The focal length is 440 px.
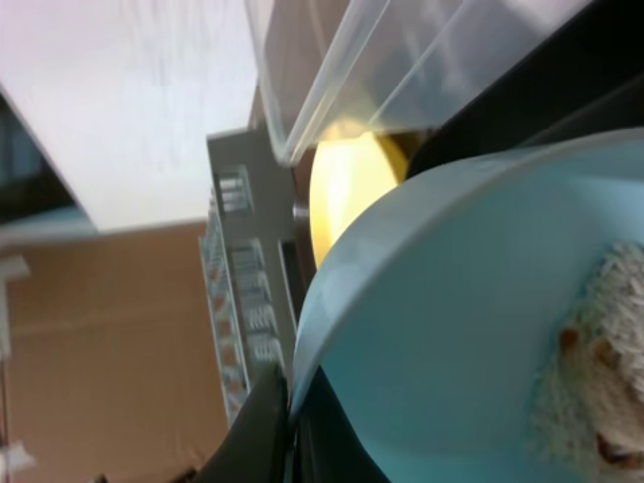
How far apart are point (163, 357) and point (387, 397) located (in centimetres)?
102.0

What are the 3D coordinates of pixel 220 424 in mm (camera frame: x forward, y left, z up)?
(1033, 245, -442)

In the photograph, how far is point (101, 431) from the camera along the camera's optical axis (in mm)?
973

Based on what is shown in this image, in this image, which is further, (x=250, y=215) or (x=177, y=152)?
(x=177, y=152)

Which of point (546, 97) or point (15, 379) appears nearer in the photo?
point (546, 97)

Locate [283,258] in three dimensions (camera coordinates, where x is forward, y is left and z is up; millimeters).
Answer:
(521, 47, -20)

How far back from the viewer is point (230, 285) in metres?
0.501

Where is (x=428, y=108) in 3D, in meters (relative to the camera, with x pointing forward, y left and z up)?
(0.190, -0.045, 0.057)

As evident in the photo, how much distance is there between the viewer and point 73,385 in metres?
0.987

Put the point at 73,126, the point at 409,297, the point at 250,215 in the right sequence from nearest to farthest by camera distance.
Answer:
the point at 409,297, the point at 250,215, the point at 73,126

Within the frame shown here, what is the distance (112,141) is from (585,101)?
2.455ft

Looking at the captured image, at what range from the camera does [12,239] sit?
3.444 ft

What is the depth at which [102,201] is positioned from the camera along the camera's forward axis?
953 mm

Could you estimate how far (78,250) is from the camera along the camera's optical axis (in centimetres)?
107.9

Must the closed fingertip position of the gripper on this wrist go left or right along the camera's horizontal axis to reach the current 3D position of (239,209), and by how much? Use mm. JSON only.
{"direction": "left", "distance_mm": 93}

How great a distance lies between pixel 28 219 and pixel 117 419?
559 millimetres

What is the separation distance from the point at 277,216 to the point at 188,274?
0.658 m

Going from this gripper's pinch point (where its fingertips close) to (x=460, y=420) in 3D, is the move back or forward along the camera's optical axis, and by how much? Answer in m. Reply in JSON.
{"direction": "forward", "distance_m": 0.059}

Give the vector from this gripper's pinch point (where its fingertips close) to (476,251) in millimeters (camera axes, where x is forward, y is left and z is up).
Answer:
(40, -54, 31)

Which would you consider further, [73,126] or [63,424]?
[63,424]

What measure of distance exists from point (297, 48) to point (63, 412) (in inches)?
42.54

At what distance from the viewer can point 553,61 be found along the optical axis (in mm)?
149

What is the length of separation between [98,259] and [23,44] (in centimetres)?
68.2

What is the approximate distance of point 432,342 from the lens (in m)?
0.143

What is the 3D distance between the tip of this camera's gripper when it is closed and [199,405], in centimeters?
104.6

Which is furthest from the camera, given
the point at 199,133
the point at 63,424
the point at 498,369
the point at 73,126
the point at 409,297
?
the point at 63,424

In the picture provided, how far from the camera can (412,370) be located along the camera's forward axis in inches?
5.63
